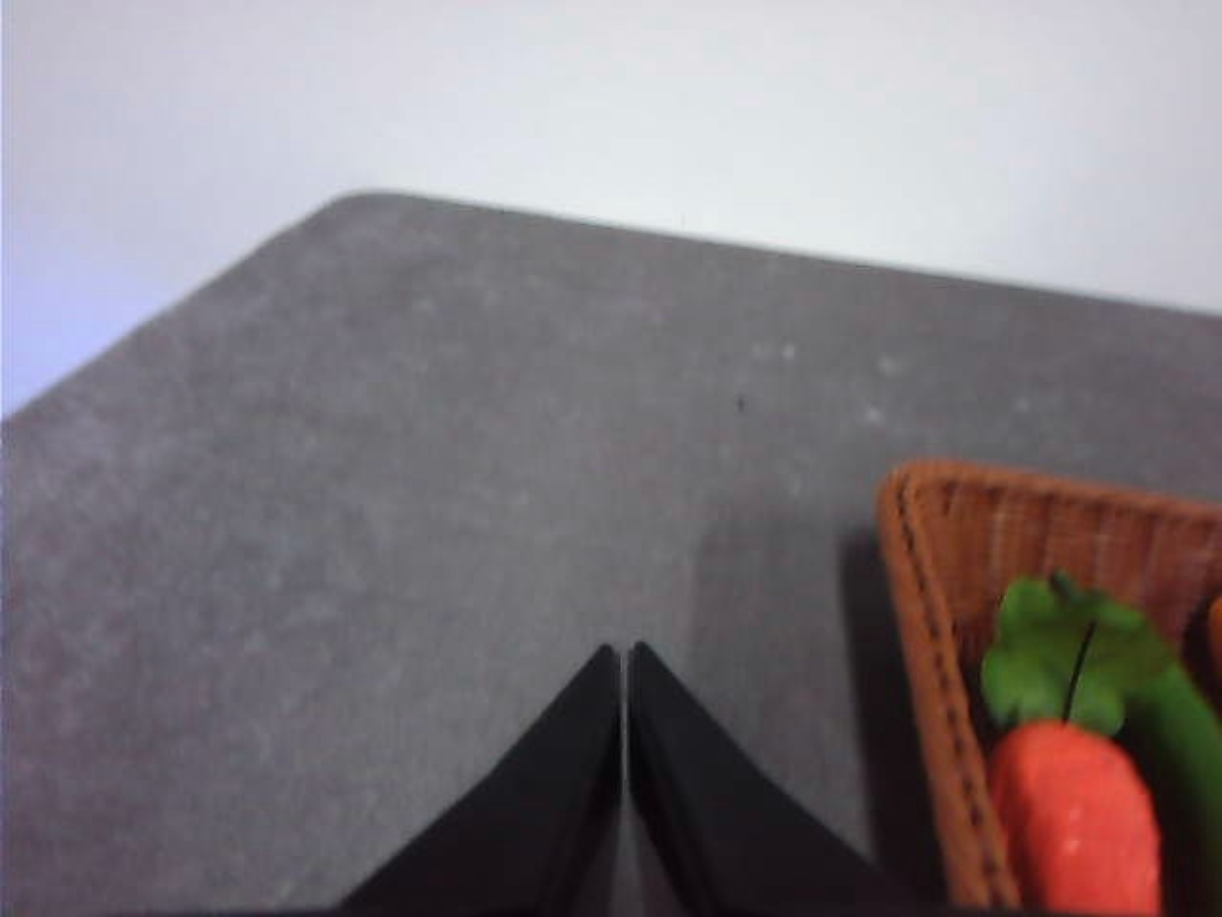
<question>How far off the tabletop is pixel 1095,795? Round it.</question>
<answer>5 cm</answer>
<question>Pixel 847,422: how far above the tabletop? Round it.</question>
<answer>0 cm</answer>
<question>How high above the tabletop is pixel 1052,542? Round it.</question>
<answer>5 cm</answer>
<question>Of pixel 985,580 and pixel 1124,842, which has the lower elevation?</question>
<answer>pixel 985,580</answer>
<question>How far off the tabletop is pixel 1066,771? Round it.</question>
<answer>5 cm</answer>
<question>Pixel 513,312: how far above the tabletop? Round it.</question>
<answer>0 cm</answer>
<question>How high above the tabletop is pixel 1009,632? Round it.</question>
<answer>6 cm</answer>
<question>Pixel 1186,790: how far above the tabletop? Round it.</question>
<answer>4 cm</answer>
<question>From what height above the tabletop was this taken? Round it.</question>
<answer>24 cm</answer>
